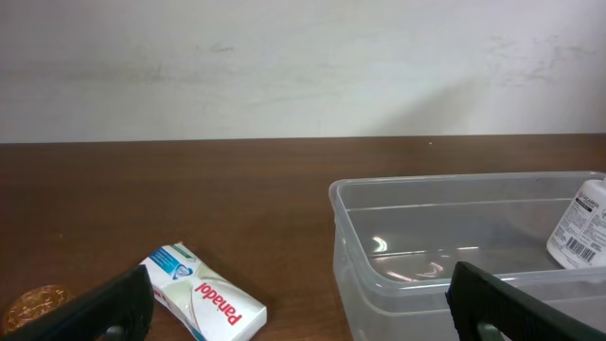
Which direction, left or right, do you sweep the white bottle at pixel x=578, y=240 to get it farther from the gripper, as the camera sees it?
right

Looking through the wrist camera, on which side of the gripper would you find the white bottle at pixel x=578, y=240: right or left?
right

